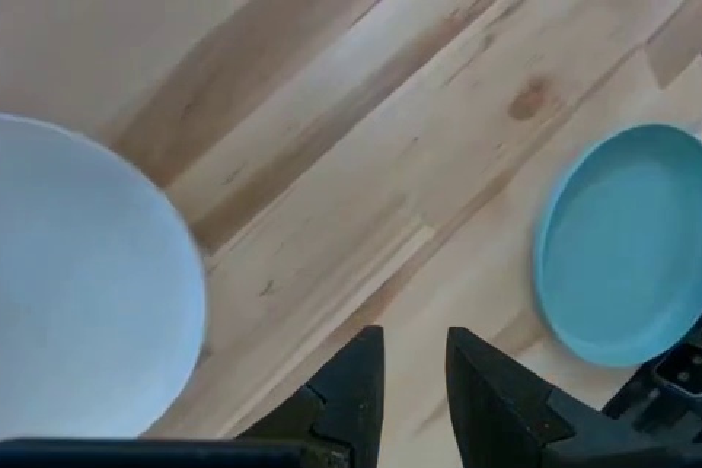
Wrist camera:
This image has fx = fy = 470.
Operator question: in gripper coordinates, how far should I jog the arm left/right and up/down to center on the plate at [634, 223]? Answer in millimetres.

right: 192, then down: 39

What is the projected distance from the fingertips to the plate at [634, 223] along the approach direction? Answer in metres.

0.264

